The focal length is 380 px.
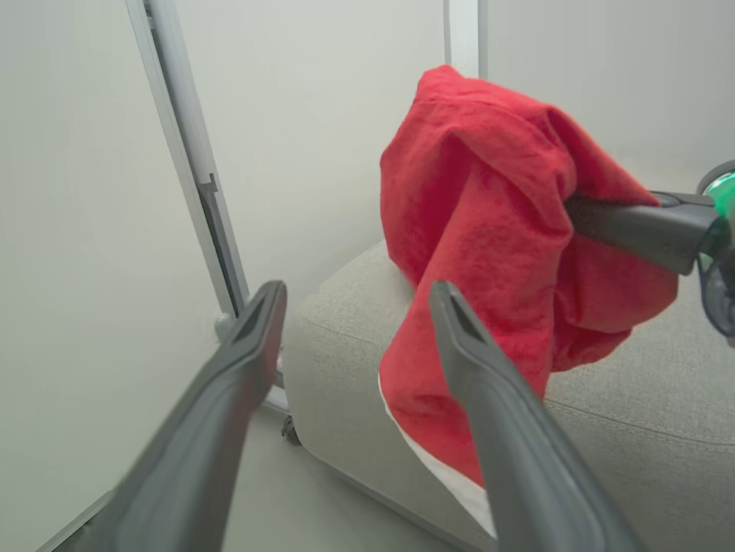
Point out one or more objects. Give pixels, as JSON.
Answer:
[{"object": "hanging cloth", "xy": [483, 200]}]

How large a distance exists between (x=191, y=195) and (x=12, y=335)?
1.037ft

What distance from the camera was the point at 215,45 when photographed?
620 millimetres

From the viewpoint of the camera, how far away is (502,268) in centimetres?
14.8

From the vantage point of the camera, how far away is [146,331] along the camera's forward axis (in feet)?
2.01

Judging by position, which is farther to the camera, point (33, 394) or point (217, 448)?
point (33, 394)

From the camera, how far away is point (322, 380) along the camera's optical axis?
474 mm

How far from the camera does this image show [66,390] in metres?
0.53

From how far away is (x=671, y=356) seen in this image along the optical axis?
31.9cm

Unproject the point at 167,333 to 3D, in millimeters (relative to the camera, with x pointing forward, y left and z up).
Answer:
(643, 343, -99)

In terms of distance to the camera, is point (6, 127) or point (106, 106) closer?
point (6, 127)

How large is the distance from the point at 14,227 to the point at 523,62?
135.8cm

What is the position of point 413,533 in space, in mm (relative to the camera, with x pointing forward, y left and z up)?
(559, -70, -383)

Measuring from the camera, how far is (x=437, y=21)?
1.22 m

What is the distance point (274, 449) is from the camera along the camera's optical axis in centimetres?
72.9

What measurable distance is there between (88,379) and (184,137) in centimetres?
40.9

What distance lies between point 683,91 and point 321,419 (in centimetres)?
121.9
